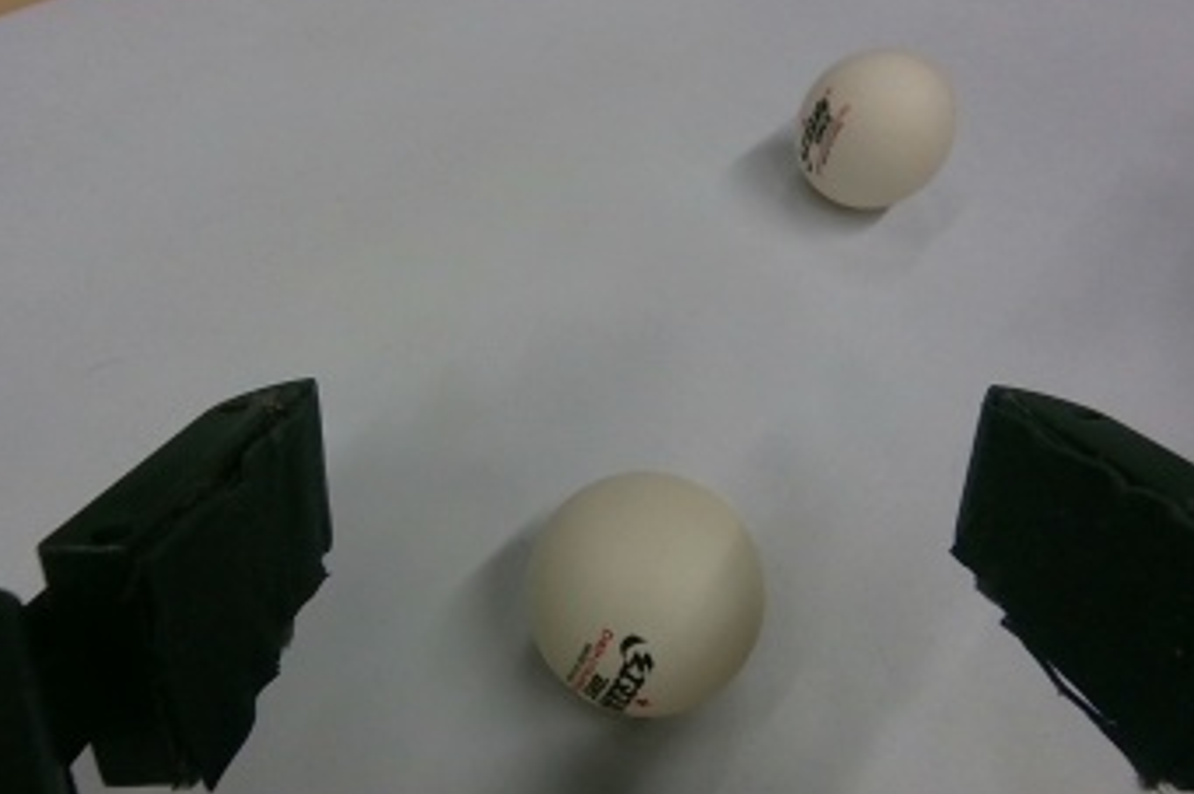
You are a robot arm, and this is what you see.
Operator: How far is the ping-pong ball @ (x=642, y=575) from me, looking through this camera, in inches? Number only.
Robot: 4.4
Operator: the ping-pong ball @ (x=642, y=575), width
Answer in inches. Number only.
Robot: 1.4
